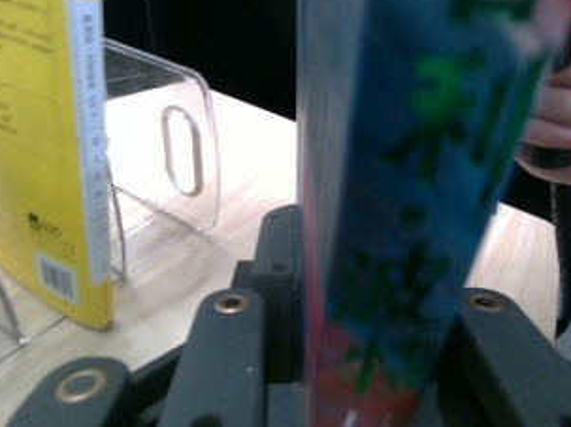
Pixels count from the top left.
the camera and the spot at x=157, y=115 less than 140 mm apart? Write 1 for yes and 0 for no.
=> 0
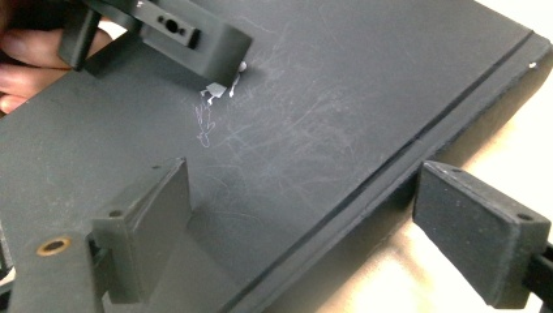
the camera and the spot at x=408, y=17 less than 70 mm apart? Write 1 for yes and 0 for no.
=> 0
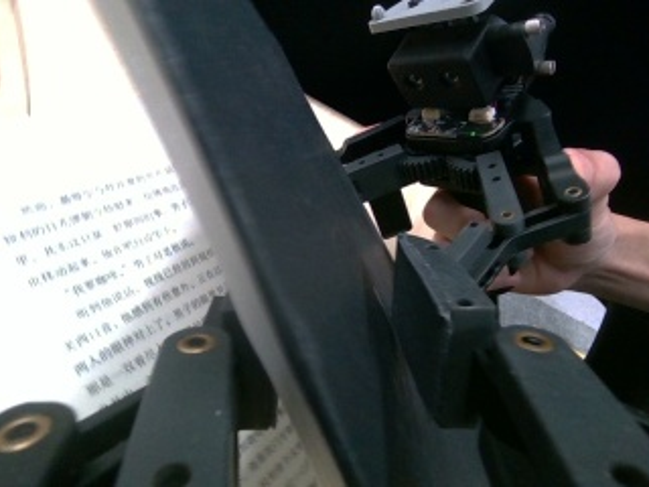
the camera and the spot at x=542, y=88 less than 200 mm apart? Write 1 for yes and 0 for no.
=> 0
